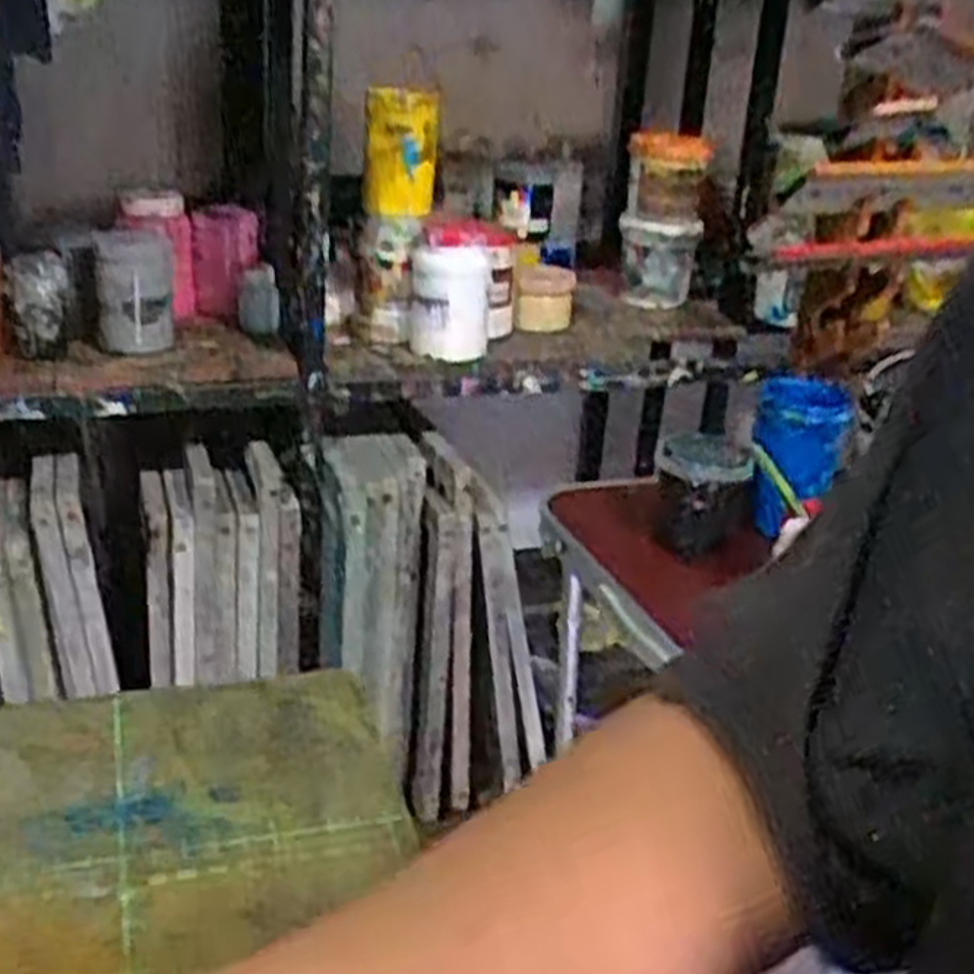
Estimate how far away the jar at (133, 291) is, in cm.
140.6
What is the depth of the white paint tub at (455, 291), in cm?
146.5
